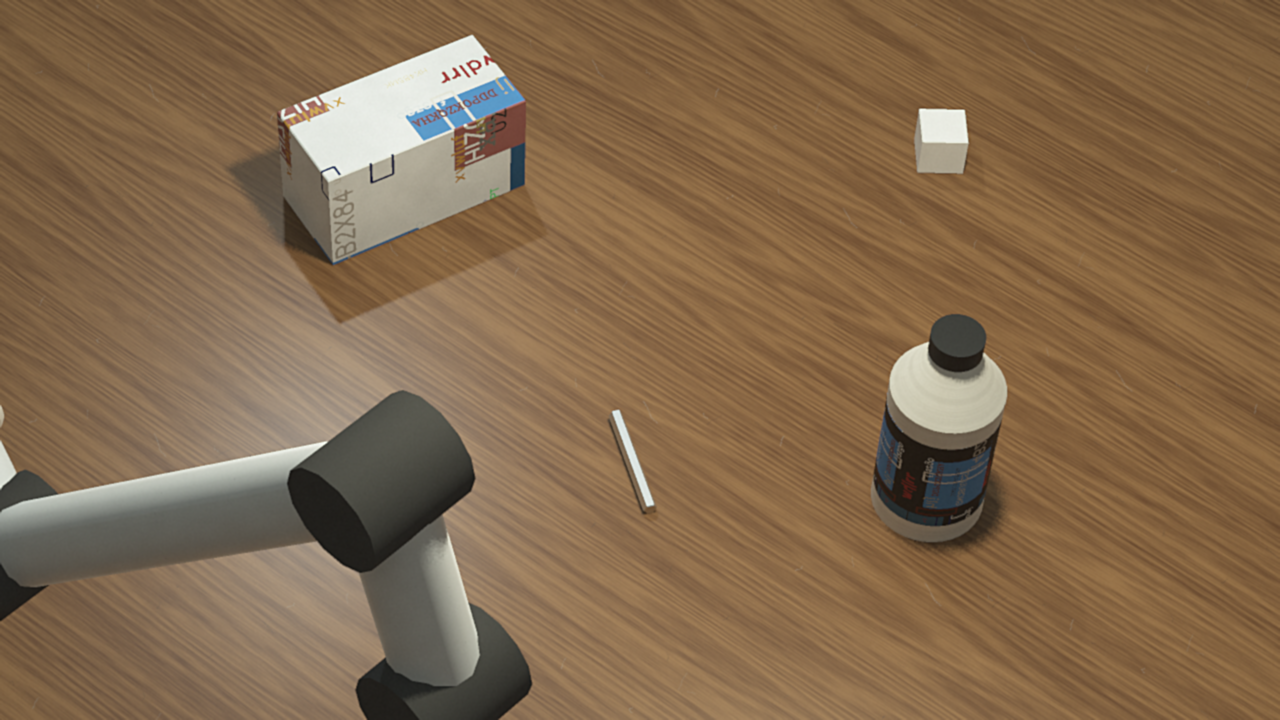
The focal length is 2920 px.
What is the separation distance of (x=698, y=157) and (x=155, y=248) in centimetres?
34.2

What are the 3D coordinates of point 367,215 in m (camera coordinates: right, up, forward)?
(-0.163, 0.086, 1.744)

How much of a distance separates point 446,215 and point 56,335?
24.7 centimetres

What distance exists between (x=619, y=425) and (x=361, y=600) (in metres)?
0.19

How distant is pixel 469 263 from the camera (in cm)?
176.6

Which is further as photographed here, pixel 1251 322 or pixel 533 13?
pixel 533 13

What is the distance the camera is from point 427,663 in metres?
1.30

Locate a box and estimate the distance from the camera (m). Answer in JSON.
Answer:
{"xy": [402, 148], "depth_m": 1.721}

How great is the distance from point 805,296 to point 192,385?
0.37 meters

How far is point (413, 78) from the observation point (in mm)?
1758

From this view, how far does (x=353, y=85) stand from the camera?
175.2 centimetres

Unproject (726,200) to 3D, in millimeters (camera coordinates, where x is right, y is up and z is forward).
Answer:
(54, 99, 1808)

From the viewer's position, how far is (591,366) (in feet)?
5.64

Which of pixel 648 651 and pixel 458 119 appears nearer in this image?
pixel 648 651

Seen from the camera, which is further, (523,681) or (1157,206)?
(1157,206)

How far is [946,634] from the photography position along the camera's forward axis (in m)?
1.61

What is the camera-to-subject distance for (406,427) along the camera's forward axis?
124.9cm

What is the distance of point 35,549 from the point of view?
140.8 centimetres
